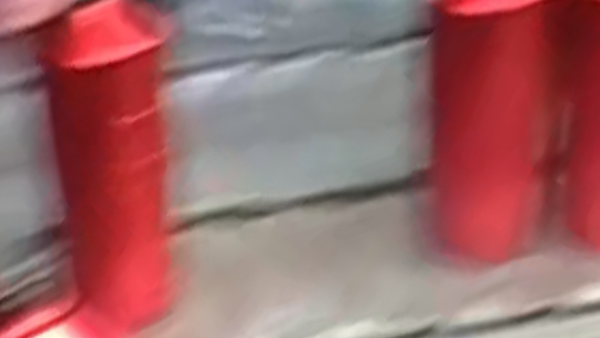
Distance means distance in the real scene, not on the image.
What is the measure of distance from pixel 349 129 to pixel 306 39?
22.7 centimetres

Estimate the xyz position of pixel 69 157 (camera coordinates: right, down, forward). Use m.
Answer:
(-0.132, -0.007, 0.679)

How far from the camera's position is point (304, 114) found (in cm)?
105.5

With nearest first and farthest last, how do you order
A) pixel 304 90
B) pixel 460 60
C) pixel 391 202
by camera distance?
1. pixel 460 60
2. pixel 391 202
3. pixel 304 90

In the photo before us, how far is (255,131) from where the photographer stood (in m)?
1.107

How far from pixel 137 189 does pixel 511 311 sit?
24.0 cm

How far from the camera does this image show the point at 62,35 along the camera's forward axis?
2.179 feet

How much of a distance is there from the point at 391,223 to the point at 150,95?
0.207 m

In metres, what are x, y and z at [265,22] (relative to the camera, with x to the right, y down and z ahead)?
(-0.036, -0.155, 1.267)

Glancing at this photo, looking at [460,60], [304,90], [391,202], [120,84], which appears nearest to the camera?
[120,84]

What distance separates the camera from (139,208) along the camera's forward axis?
0.685 m

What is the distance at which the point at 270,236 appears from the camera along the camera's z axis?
0.804 meters

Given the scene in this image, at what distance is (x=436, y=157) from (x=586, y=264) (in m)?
0.122

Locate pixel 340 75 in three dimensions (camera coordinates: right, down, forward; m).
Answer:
(0.035, -0.080, 1.033)

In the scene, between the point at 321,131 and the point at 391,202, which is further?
the point at 321,131

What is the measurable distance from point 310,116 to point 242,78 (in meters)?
0.074

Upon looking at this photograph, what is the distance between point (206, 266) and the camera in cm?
71.7

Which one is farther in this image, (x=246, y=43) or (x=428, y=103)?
(x=246, y=43)

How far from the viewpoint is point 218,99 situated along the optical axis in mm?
1108

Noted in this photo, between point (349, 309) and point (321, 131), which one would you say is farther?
point (321, 131)

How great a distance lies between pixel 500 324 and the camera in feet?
2.302

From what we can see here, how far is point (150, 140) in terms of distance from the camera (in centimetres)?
66.3
